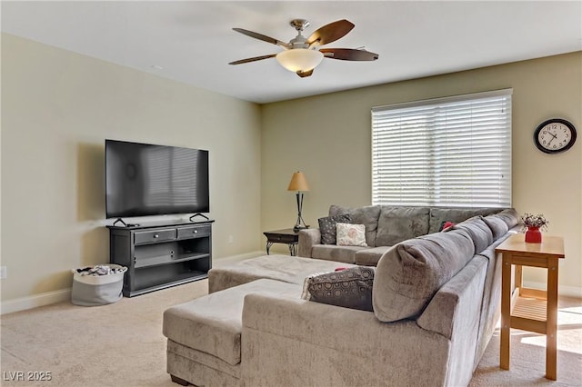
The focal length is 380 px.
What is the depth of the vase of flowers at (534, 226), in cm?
271.7
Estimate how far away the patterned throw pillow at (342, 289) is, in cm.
175.3
